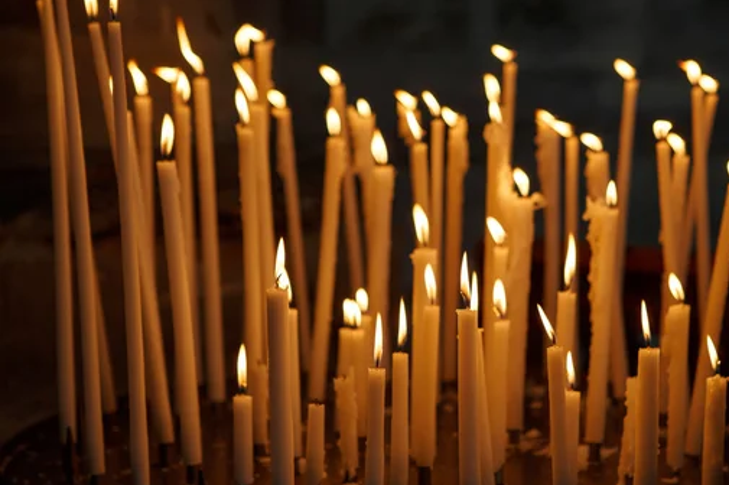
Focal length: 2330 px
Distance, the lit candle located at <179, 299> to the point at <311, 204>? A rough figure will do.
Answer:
The direct distance between the lit candle located at <179, 299> and the point at <311, 204> works out to 52 cm.
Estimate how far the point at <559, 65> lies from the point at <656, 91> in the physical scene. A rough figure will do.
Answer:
Straight-line distance, the point at <656, 91> to the point at <559, 65>: 9 cm.
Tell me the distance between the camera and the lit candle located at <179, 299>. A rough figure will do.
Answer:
The lit candle located at <179, 299> appears at a camera distance of 147 cm.
